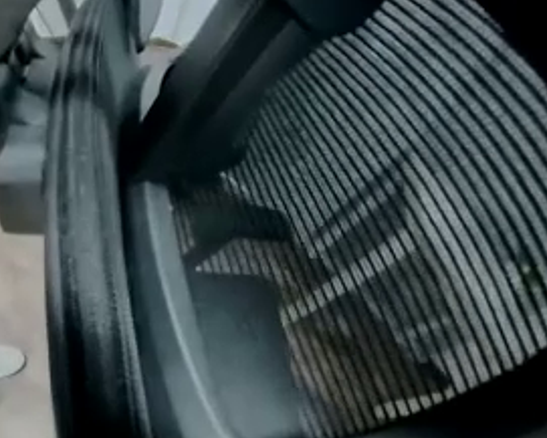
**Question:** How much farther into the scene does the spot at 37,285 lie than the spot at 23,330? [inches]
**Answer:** approx. 5.1 inches

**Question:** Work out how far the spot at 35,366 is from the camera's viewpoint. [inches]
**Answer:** approx. 27.5 inches

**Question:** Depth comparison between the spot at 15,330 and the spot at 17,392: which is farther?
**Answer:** the spot at 15,330

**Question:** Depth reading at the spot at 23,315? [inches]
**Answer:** approx. 30.5 inches

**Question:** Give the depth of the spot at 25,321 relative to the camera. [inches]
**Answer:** approx. 30.2 inches

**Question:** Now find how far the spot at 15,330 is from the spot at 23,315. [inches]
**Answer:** approx. 2.5 inches

